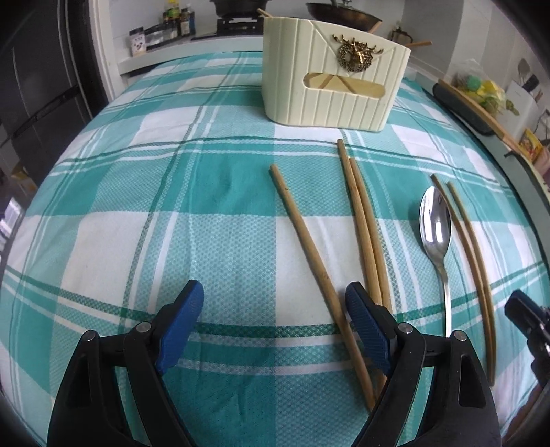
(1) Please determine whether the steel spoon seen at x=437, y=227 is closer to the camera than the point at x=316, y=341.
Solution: no
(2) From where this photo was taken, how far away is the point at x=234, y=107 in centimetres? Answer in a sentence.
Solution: The depth at the point at x=234, y=107 is 23.7 cm.
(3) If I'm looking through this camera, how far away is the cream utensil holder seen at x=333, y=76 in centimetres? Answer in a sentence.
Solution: Looking through the camera, the cream utensil holder seen at x=333, y=76 is about 16.5 cm away.
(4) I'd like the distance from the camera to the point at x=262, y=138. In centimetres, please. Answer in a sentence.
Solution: The distance between the lens and the point at x=262, y=138 is 19.8 cm.
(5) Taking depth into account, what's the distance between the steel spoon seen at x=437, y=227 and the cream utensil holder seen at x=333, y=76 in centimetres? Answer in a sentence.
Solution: Going straight from the steel spoon seen at x=437, y=227 to the cream utensil holder seen at x=333, y=76 covers 16.9 cm.
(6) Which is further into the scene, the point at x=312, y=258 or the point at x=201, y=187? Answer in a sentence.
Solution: Depth comparison of the point at x=312, y=258 and the point at x=201, y=187: the farther is the point at x=201, y=187.
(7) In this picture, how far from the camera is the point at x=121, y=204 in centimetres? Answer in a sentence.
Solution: The distance between the lens and the point at x=121, y=204 is 14.6 cm.
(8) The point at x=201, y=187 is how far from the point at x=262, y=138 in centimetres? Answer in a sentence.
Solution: The segment joining the point at x=262, y=138 and the point at x=201, y=187 has a length of 8.3 cm.
